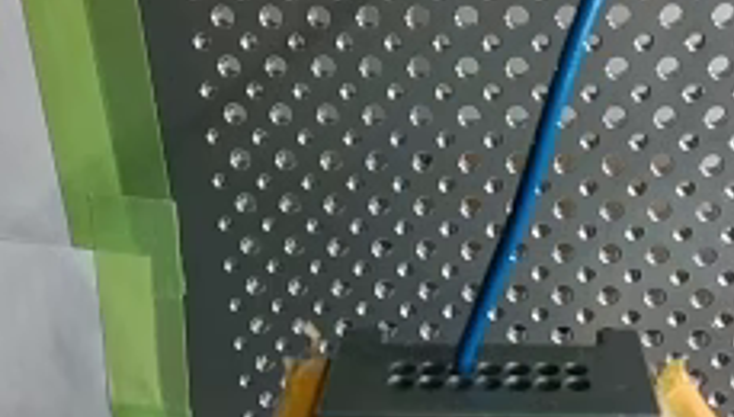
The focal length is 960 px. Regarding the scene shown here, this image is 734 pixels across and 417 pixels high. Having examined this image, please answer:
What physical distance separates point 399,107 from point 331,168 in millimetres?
41

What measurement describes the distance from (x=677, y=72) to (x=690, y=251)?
7.7cm

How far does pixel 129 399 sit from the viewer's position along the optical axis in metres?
0.48

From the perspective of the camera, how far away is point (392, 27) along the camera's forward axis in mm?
393

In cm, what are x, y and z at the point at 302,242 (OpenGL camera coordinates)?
(-2.8, -1.5, -43.7)

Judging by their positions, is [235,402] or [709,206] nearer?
[709,206]

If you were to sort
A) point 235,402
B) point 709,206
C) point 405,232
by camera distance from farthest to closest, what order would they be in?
point 235,402
point 405,232
point 709,206

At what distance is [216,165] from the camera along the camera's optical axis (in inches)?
16.89

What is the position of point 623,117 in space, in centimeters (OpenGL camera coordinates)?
(10.5, 3.8, -38.8)

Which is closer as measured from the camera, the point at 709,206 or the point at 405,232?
the point at 709,206

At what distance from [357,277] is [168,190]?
9.1cm

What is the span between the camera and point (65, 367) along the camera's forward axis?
0.48 meters

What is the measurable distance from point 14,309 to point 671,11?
33.0 cm

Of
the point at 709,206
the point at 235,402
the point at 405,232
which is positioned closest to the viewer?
the point at 709,206

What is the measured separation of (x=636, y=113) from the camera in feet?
1.25

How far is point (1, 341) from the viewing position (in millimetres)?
490

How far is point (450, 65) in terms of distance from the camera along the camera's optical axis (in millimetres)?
393

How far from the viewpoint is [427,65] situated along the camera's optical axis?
1.302 feet

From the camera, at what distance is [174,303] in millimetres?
458

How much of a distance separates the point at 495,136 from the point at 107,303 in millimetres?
199

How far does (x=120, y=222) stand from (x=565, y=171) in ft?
0.66

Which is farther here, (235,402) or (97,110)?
(235,402)

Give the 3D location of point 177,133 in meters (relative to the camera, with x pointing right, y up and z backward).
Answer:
(-0.080, 0.032, -0.428)
